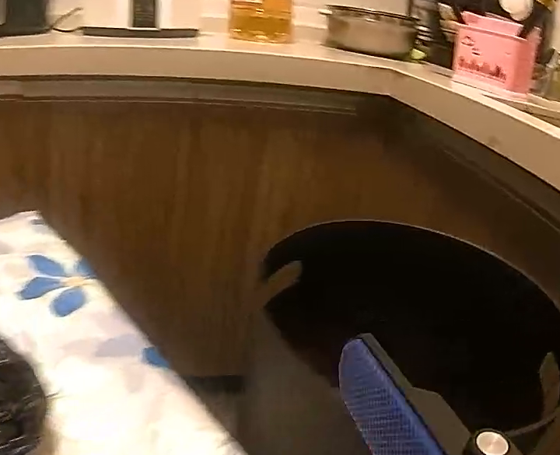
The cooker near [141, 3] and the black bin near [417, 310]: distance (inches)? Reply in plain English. The distance is about 31.7 inches.
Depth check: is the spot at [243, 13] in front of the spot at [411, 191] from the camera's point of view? No
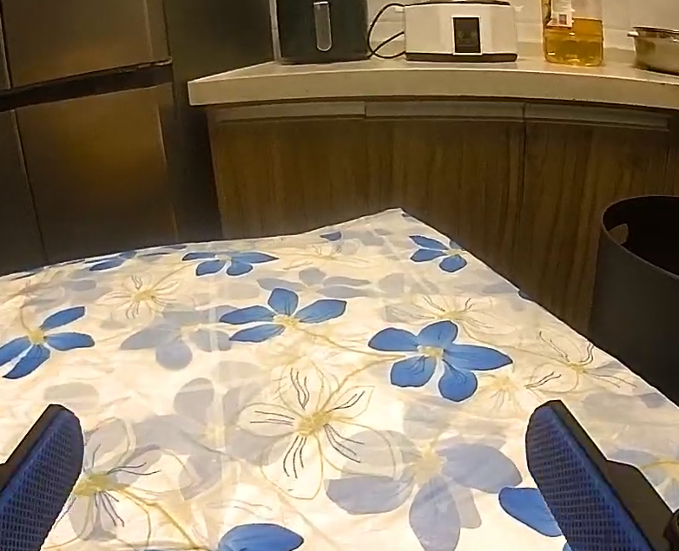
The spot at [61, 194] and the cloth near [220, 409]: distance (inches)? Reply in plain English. The distance is about 34.7 inches.
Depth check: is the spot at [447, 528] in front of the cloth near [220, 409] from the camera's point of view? Yes
